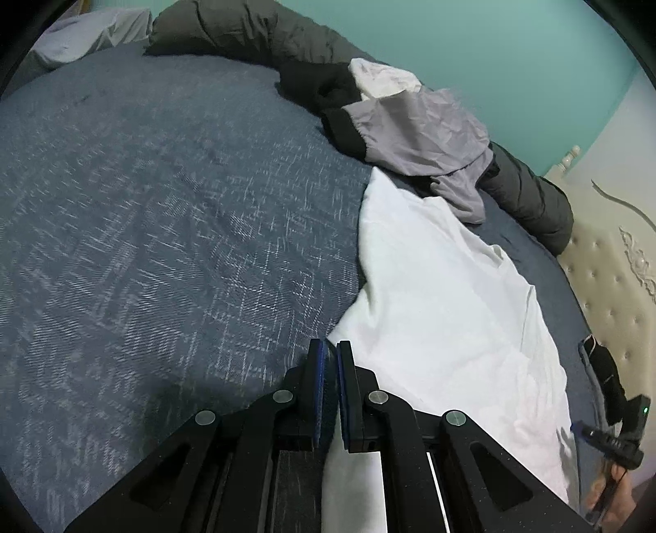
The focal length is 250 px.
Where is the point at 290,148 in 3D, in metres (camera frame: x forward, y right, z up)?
(0.256, -0.042, 0.149)

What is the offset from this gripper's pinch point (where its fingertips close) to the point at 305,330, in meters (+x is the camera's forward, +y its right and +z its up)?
(0.011, -0.012, 0.006)

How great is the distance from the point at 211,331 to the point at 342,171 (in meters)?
0.233

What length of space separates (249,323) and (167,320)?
44mm

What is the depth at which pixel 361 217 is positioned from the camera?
221 millimetres

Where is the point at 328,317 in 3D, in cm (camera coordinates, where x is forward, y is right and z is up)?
(15.4, 0.1, -2.3)

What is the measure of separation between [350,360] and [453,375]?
4.51 inches

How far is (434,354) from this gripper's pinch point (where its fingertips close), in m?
0.088

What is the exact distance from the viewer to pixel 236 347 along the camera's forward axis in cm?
11.7

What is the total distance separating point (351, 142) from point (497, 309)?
0.960 ft

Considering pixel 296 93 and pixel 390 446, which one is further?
pixel 296 93

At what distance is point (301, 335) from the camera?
0.138 m

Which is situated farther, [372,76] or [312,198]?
[372,76]

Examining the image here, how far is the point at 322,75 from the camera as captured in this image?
0.369 metres

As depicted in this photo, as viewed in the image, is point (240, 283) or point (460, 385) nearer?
point (240, 283)

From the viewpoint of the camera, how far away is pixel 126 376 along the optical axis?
0.081 meters

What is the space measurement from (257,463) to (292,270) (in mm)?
124

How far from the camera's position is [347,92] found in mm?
402

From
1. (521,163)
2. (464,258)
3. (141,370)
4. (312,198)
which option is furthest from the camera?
(521,163)

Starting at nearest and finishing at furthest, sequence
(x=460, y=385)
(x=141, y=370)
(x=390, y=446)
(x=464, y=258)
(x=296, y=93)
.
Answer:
1. (x=390, y=446)
2. (x=141, y=370)
3. (x=460, y=385)
4. (x=464, y=258)
5. (x=296, y=93)

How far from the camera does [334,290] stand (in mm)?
168

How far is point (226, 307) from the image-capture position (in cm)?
12.5

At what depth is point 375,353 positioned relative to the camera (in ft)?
0.469

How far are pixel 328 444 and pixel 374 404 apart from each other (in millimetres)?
59

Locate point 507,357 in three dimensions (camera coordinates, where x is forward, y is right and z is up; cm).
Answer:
(21.3, 19.6, -8.5)

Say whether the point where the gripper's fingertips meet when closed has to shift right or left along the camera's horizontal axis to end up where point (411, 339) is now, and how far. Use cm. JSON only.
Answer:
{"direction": "right", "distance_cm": 5.7}

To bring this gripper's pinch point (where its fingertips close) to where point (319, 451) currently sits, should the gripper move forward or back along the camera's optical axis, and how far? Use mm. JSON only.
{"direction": "back", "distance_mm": 25}
